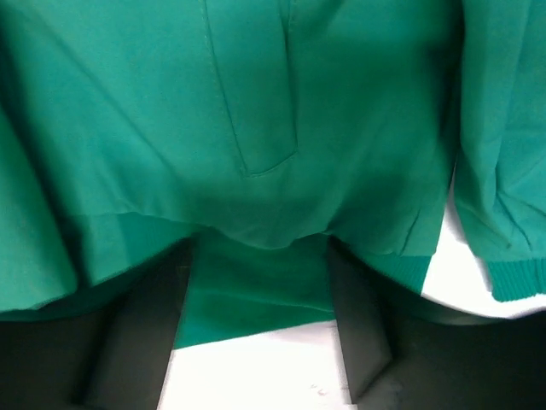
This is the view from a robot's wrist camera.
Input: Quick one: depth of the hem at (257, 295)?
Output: 16.3 cm
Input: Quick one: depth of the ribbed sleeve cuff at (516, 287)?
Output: 15.3 cm
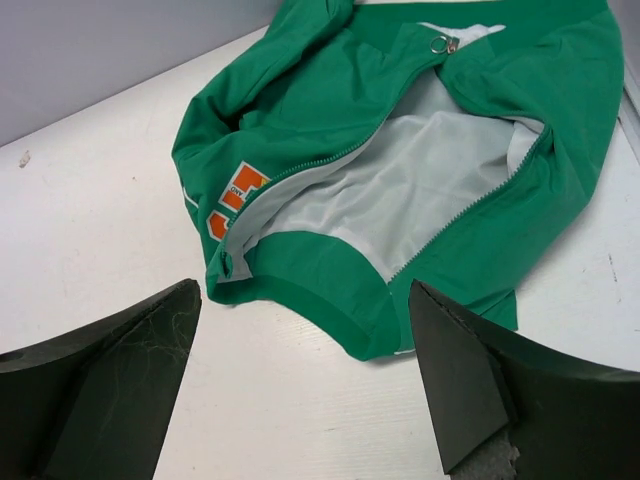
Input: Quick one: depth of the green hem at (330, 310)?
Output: 41.4 cm
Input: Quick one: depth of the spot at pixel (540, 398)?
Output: 6.2 cm
